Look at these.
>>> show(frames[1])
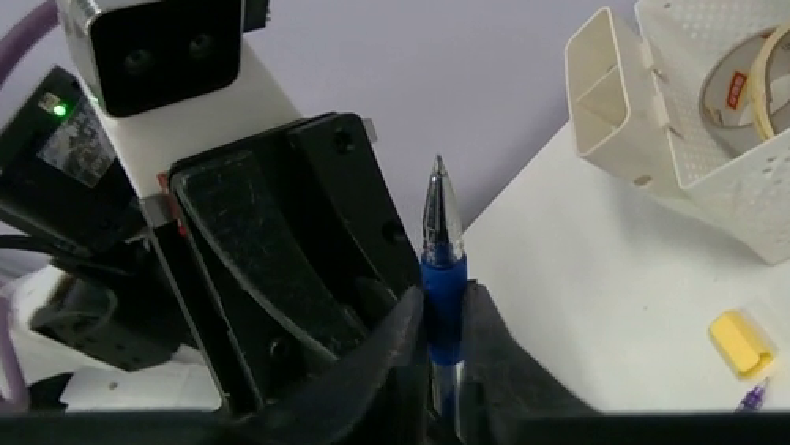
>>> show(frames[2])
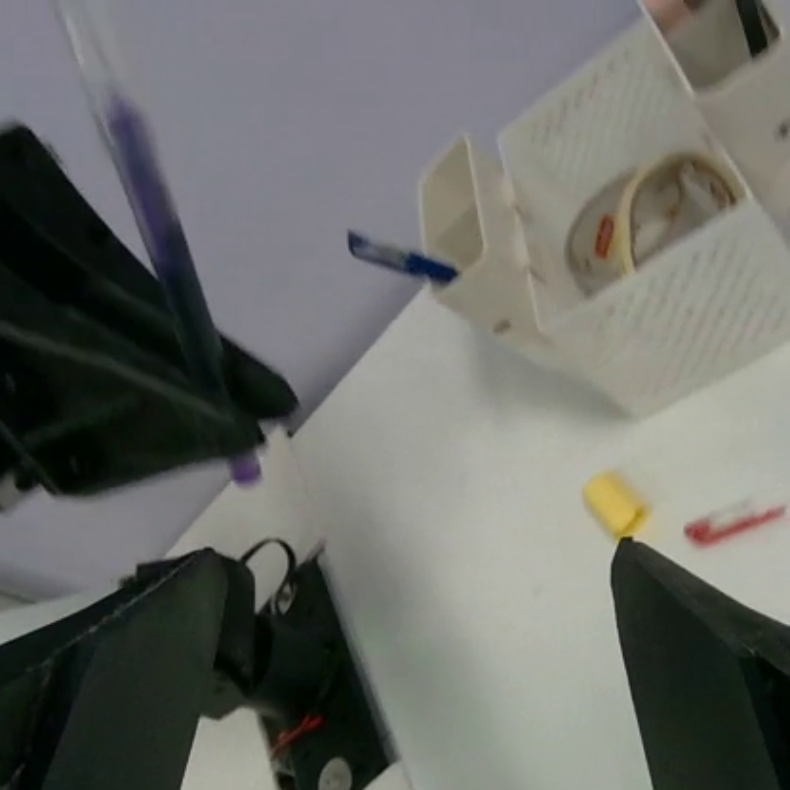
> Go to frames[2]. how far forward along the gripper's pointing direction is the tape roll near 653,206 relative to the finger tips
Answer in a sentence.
The remaining forward travel before the fingers are even with the tape roll near 653,206 is 33.9 cm.
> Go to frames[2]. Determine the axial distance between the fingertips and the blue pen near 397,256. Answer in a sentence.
Only counting the approach direction, the blue pen near 397,256 is forward of the fingertip plane by 27.3 cm.
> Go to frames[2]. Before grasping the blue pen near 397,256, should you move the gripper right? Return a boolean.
false
